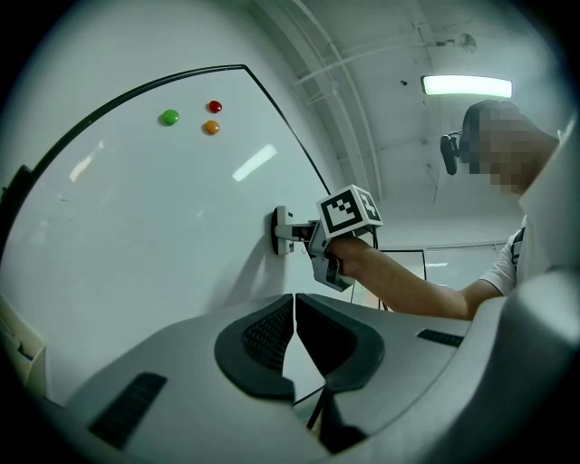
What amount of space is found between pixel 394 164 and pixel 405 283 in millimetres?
2662

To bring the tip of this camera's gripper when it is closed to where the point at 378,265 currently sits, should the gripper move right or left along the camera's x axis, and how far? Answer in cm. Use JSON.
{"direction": "right", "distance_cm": 12.0}

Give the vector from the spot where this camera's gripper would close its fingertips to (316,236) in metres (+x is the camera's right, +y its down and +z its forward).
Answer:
(0.032, -0.043, 0.105)

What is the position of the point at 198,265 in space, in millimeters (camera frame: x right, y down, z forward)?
(-149, 59, 190)

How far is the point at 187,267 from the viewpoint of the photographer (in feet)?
0.578

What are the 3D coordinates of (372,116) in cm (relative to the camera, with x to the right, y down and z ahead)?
(115.3, -161.9, 145.9)

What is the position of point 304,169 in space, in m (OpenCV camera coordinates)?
(0.049, -0.215, 0.470)

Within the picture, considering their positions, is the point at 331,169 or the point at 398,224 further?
the point at 398,224

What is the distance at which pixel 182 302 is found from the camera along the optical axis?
0.530 feet

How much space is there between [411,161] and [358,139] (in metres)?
1.030

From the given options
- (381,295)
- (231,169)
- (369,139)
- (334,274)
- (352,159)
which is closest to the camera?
(381,295)

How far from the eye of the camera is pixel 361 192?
0.624 ft

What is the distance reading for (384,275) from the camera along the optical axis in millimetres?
172

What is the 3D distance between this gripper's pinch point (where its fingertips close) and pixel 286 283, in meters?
0.254

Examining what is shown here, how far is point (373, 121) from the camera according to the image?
151.1cm

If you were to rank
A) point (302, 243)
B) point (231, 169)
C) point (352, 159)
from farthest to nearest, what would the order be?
point (352, 159)
point (302, 243)
point (231, 169)

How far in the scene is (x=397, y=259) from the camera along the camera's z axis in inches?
71.63

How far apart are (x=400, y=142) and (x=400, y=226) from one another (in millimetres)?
1385

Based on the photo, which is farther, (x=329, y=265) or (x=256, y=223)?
(x=256, y=223)

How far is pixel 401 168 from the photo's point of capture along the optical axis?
1.896m

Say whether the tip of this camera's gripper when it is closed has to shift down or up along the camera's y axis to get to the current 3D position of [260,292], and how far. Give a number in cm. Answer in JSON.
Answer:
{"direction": "down", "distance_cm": 8.4}

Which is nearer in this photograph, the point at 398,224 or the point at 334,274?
the point at 334,274

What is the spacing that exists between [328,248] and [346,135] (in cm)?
208.8

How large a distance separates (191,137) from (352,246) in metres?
0.332

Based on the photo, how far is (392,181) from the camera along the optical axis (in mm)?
2170

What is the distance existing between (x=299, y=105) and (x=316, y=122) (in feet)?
1.437

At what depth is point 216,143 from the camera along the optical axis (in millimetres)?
223
